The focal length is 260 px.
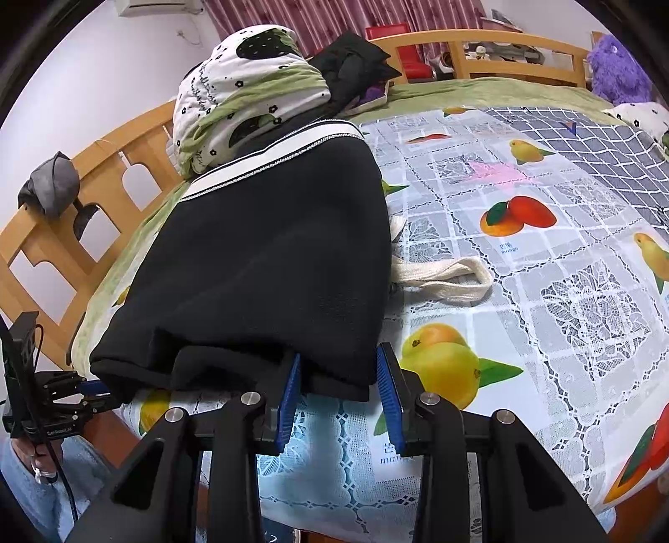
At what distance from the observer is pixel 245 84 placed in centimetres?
52.7

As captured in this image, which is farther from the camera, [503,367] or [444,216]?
[444,216]

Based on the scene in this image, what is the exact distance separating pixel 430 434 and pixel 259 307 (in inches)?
4.24

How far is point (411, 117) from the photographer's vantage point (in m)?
0.446

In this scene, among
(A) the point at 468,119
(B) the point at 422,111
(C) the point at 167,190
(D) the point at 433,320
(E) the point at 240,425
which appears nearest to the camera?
(E) the point at 240,425

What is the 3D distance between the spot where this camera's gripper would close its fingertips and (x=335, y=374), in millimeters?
13

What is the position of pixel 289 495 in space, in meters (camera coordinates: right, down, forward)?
(-0.028, 0.119, 0.107)

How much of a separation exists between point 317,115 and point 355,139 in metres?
0.529

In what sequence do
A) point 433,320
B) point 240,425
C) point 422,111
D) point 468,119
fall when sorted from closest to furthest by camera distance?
1. point 240,425
2. point 433,320
3. point 468,119
4. point 422,111

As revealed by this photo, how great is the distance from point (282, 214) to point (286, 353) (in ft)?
0.419

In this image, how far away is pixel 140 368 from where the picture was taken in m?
0.155

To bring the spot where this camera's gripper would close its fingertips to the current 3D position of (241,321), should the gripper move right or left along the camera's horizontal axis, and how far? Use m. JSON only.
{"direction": "left", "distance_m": 0.055}

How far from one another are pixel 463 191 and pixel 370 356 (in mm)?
215

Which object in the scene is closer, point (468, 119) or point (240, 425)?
point (240, 425)

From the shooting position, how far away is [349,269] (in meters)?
0.144

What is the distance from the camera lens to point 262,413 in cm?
7.3

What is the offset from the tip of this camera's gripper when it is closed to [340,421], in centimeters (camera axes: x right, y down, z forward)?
(0.0, 4.0, 0.0)

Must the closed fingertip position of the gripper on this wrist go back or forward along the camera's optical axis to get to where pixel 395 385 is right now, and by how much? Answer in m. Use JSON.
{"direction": "back", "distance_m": 0.043}

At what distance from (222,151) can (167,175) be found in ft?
1.081

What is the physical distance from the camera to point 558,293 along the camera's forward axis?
0.430ft

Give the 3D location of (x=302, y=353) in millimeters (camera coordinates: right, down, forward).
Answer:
(-17, 33, 118)

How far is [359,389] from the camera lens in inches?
4.68

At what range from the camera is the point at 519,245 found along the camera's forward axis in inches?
6.74

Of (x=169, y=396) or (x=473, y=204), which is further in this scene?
(x=473, y=204)

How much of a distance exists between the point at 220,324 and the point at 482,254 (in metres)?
0.192

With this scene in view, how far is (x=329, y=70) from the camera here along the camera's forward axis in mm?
630

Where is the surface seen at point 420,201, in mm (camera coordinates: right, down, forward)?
(85, -87, 252)
